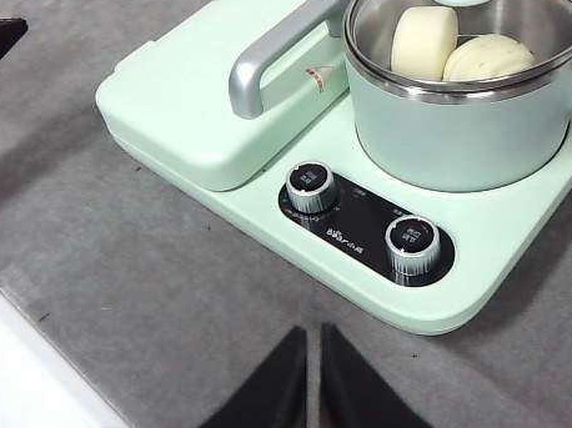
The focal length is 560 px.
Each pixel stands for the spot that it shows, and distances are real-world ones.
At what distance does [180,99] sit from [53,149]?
204 millimetres

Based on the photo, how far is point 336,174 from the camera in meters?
0.407

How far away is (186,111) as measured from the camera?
0.433m

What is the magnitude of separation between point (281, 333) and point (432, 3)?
25.9 centimetres

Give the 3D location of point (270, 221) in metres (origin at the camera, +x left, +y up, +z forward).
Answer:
(0.011, -0.005, 0.394)

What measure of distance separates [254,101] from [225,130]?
0.030m

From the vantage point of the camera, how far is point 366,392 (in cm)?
9.0

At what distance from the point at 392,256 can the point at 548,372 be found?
0.123 metres

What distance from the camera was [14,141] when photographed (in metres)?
0.598

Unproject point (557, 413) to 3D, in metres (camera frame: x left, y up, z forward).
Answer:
(-0.162, -0.119, 0.332)

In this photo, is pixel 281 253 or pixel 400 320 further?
pixel 281 253

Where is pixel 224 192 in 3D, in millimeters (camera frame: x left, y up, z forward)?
(46, 16, 420)

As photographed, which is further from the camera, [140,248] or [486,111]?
[140,248]

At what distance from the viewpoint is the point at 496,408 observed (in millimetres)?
341

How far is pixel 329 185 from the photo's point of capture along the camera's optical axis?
1.238ft

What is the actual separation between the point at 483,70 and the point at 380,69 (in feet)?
0.227

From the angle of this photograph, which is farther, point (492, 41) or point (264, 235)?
point (264, 235)

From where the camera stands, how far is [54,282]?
1.542 ft

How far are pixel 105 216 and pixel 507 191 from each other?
335 millimetres

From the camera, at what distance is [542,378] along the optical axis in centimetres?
34.6

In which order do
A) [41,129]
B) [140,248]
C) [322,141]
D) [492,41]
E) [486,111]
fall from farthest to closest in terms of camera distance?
[41,129], [140,248], [322,141], [492,41], [486,111]

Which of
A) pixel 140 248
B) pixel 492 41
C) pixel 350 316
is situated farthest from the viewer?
pixel 140 248

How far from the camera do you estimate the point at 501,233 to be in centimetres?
35.1
